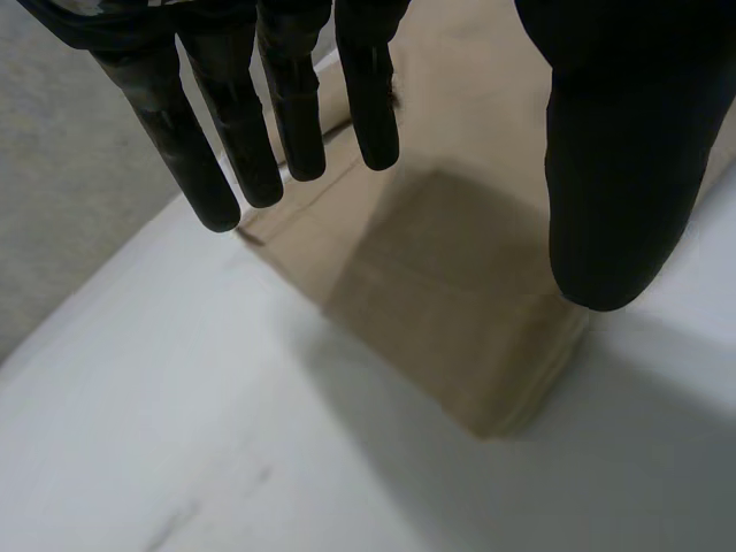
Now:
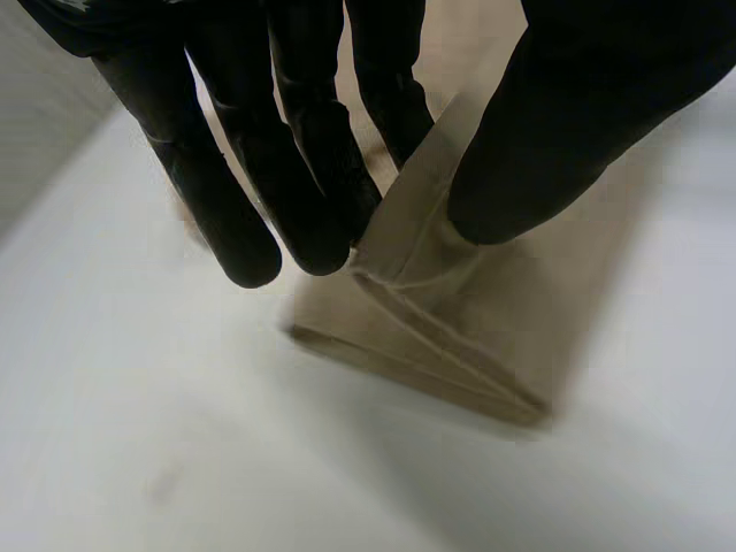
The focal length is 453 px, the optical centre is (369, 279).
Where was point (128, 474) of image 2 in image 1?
[138, 496]
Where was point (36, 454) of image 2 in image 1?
[82, 433]
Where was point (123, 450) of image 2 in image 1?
[147, 459]
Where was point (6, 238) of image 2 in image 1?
[162, 211]
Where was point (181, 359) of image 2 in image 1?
[245, 356]
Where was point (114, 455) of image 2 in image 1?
[137, 464]
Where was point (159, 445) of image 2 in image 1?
[182, 468]
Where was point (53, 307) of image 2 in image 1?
[162, 276]
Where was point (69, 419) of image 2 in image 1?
[122, 400]
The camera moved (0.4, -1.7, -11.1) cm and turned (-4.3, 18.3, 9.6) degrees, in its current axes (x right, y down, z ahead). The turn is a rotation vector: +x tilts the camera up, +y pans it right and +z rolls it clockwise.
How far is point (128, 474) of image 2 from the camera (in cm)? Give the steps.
Match in image 1: (138, 496)
Lens distortion: small
Without the rotation = (138, 496) rotated by (4.3, -18.3, -9.6) degrees = (-21, 557)
Shift in x = -21 - 128 = -149 px
Pixels from centre = -21 - 369 = -390 px
Depth = (focal length * move right - pixels from centre * move ahead) / shift = (453 * 0.4 - (-390) * (-11.1)) / (-149) = (181.2 - 4329) / (-149) = -4147.8 / (-149) = 27.8 cm
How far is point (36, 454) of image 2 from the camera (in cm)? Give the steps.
Match in image 1: (82, 433)
Lens distortion: small
Without the rotation = (82, 433) rotated by (4.3, -18.3, -9.6) degrees = (-126, 509)
Shift in x = -126 - 36 = -162 px
Pixels from centre = -126 - 369 = -495 px
Depth = (focal length * move right - pixels from centre * move ahead) / shift = (453 * 0.4 - (-495) * (-11.1)) / (-162) = (181.2 - 5494.5) / (-162) = -5313.3 / (-162) = 32.8 cm
